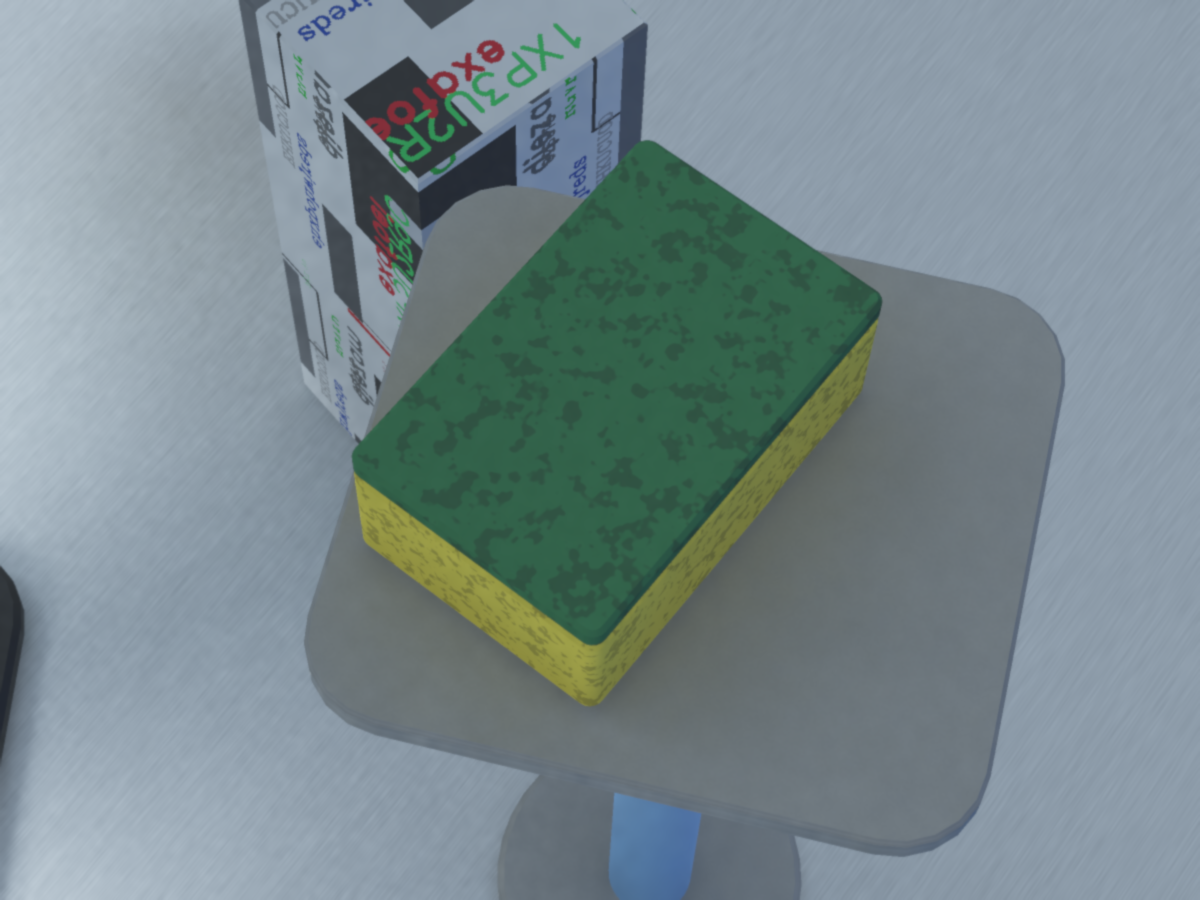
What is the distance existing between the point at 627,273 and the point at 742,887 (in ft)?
0.98

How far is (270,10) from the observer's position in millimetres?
657

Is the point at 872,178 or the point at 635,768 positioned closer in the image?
the point at 635,768

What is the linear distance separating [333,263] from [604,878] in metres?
0.19

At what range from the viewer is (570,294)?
517 mm

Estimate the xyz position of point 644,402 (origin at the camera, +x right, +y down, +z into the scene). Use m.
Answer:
(0.008, -0.009, 0.507)

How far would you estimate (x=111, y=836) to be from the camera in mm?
782

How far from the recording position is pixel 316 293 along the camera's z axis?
0.77m

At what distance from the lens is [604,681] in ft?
1.68

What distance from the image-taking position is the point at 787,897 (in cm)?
77.0

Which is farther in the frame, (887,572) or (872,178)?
(872,178)

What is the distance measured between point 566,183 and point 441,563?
0.20m

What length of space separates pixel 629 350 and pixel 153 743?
0.33 m

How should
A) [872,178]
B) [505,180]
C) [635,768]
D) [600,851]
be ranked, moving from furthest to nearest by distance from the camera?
[872,178] > [600,851] > [505,180] > [635,768]

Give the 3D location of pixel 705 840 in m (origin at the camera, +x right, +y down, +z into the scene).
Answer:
(0.030, 0.113, 0.776)

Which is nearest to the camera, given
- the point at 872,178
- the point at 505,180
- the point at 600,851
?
the point at 505,180

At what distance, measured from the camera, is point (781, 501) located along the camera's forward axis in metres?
0.54

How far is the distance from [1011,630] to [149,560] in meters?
0.36

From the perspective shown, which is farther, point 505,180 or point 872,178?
point 872,178

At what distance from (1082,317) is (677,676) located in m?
0.38

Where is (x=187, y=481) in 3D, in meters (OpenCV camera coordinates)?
(-0.128, 0.010, 0.832)

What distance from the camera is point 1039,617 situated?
2.683 feet

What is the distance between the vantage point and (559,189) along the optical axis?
0.69m
